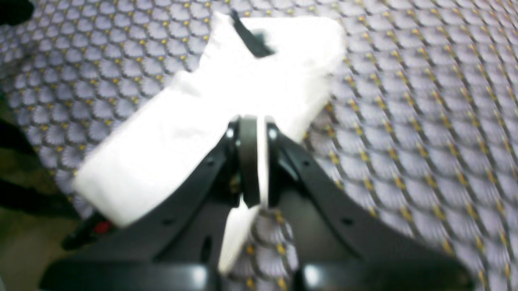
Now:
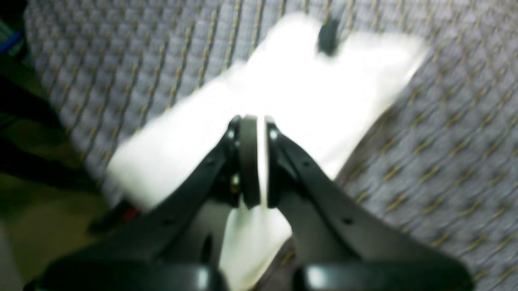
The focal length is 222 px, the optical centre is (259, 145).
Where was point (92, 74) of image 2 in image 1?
[53, 92]
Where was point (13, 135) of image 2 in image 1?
out of view
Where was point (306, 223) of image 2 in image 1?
on the gripper
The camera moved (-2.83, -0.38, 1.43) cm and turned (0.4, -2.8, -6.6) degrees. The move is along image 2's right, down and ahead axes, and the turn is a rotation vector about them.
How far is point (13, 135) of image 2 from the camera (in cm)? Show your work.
Match in image 1: out of view, so can't triangulate
Depth ≈ 118.6 cm
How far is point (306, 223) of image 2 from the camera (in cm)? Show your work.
Match in image 1: it moves with the camera, so can't triangulate
Depth ≈ 7.4 cm
